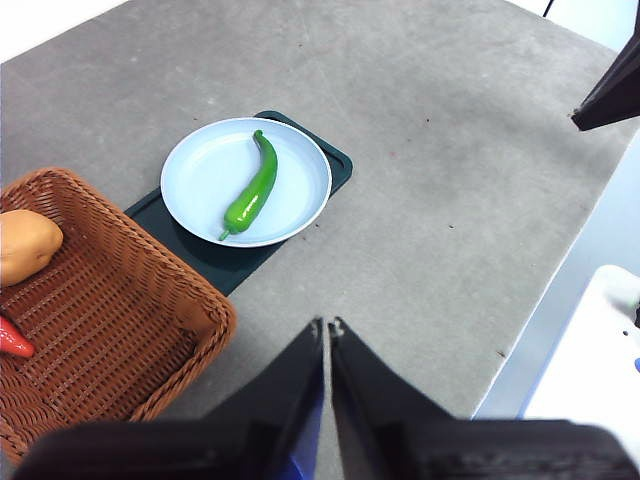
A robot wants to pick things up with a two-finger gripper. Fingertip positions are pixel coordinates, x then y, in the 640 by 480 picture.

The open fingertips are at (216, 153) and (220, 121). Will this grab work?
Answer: No

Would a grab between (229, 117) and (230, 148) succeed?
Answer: Yes

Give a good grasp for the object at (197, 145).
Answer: [[241, 184], [285, 181]]

